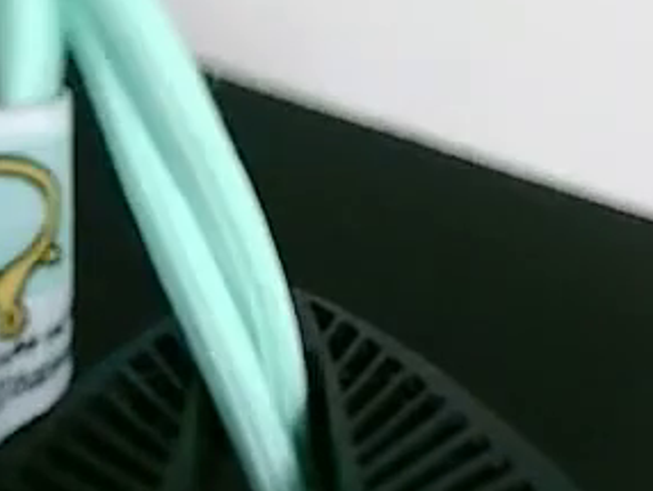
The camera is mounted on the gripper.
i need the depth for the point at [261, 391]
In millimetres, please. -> 117
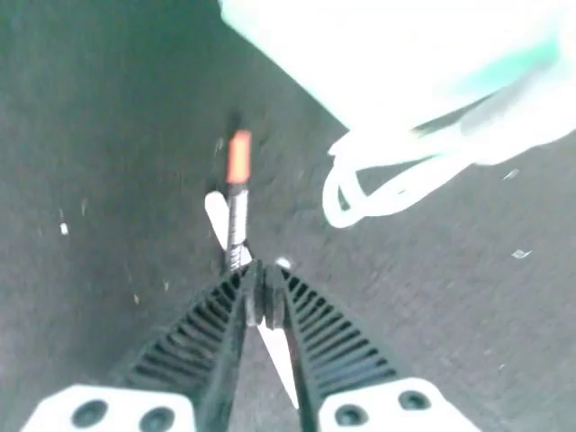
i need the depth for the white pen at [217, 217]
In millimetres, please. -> 257
